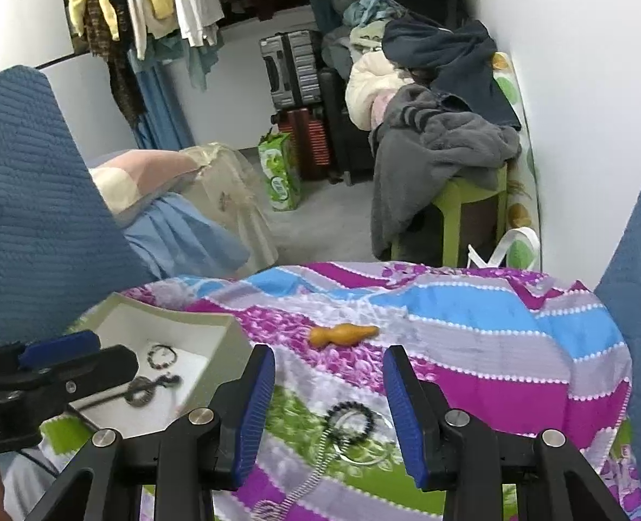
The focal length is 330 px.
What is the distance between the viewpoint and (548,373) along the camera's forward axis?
0.293m

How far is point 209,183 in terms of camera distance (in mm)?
819

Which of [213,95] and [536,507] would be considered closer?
[536,507]

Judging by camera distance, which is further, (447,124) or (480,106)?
(480,106)

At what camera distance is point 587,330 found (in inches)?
12.15

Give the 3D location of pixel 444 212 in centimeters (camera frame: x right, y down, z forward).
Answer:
(28.5, -11.1, 72.7)

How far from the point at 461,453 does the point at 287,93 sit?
1738mm

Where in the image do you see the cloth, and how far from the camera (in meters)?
(517, 377), 0.315 meters

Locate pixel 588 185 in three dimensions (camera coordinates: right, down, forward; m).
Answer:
(0.498, -0.144, 0.461)

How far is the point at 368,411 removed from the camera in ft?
1.106

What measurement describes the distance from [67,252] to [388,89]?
1.022m

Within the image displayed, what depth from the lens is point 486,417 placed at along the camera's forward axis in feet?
1.000

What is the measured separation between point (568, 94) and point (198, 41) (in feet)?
4.065

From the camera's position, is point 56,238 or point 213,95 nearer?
point 56,238

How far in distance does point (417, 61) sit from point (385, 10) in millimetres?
529

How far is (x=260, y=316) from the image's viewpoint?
46.5 centimetres

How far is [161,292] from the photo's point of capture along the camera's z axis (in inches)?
19.49

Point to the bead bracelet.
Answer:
[353, 418]

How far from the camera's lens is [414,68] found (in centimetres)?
94.0
